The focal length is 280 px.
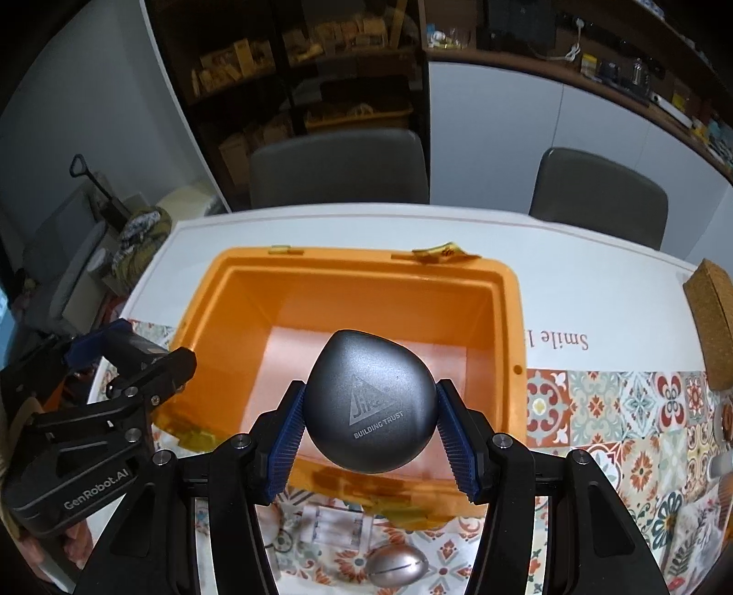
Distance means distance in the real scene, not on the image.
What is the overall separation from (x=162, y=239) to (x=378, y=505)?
1329mm

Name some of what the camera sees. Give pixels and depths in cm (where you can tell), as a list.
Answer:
- open orange box (504, 321): 19.8 cm
- grey rounded case (369, 403): 9.8 cm
- patterned tile mat (619, 412)
- cork block (713, 321)

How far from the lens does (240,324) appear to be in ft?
0.984

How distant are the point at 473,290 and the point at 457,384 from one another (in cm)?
12.0

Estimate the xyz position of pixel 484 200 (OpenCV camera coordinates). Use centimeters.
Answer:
(38.4, -38.8, 84.6)

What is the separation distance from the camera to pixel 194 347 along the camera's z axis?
22.8 cm

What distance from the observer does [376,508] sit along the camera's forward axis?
13.2cm

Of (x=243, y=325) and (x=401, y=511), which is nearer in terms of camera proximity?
(x=401, y=511)

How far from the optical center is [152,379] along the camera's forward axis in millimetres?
100

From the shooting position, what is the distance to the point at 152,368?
0.342 feet

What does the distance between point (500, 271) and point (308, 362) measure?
24.2cm

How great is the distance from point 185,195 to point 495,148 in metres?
1.502

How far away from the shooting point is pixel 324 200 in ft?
1.804

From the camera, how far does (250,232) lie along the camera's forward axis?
0.513 m

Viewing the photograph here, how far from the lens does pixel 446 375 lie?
1.009 feet

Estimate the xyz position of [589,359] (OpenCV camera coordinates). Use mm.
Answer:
(301, 62, 301)

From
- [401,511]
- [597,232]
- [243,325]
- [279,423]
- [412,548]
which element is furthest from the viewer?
[597,232]

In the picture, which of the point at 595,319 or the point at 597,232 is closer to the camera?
the point at 595,319
